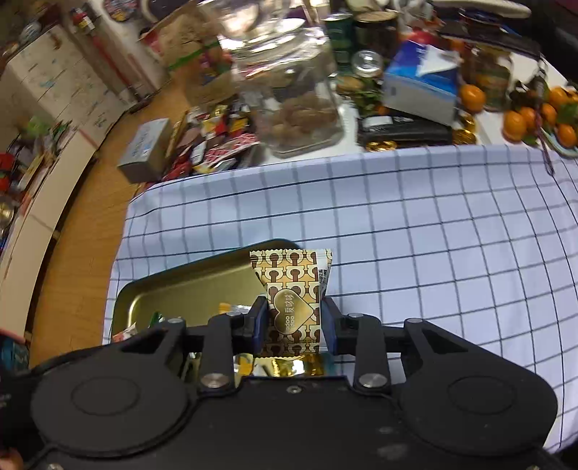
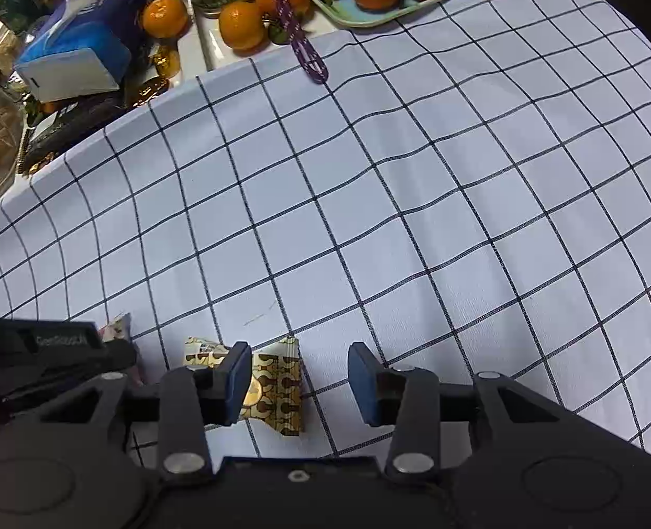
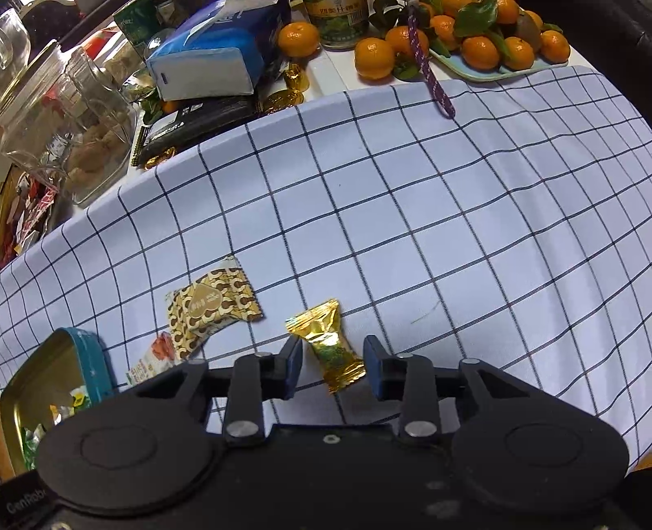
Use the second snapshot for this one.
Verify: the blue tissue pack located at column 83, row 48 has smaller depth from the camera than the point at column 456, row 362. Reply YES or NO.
NO.

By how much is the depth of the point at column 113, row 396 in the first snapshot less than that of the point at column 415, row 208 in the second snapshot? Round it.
17 cm.

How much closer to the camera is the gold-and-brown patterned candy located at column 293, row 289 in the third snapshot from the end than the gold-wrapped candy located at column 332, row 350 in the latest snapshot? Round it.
2 cm.

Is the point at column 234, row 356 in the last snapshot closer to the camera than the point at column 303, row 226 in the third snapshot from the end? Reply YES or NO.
YES.

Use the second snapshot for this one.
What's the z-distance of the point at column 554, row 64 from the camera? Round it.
22 cm.

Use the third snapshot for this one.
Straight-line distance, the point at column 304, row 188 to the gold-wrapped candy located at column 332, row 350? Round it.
12 cm.

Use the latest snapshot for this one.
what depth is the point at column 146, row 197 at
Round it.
21 cm.

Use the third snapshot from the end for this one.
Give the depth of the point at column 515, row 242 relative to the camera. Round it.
22 cm.

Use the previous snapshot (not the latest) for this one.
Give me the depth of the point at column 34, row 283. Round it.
26 cm.

